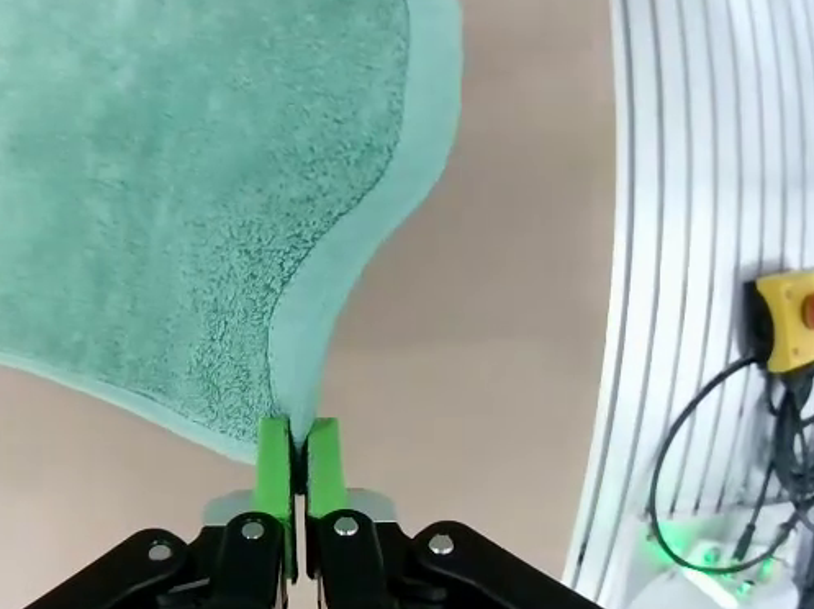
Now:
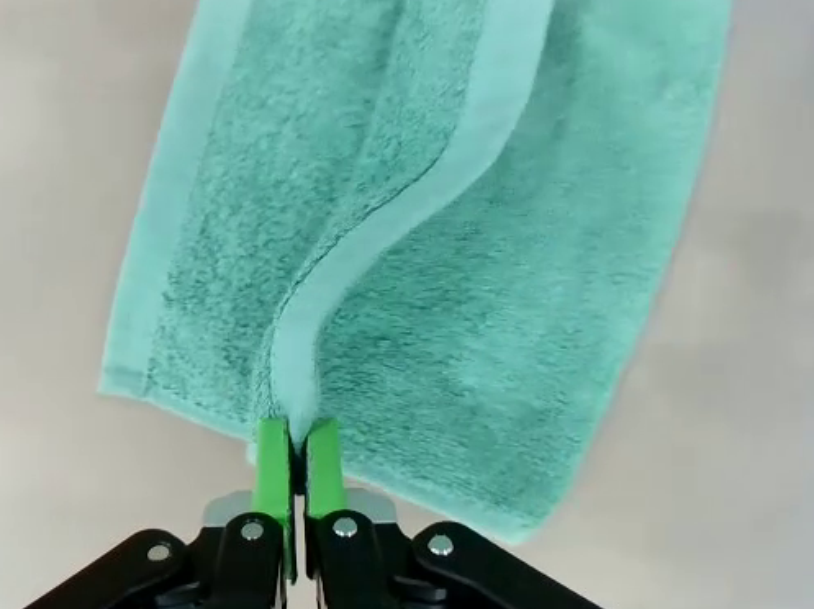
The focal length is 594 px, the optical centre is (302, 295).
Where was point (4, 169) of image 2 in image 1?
out of view
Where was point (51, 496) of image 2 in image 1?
out of view
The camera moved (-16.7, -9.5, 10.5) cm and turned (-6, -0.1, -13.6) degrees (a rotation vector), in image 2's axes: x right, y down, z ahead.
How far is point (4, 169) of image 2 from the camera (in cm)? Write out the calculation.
In image 1: out of view, so can't triangulate
Depth: about 20.2 cm
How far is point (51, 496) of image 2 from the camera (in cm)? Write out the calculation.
In image 1: out of view, so can't triangulate
Depth: about 22.7 cm
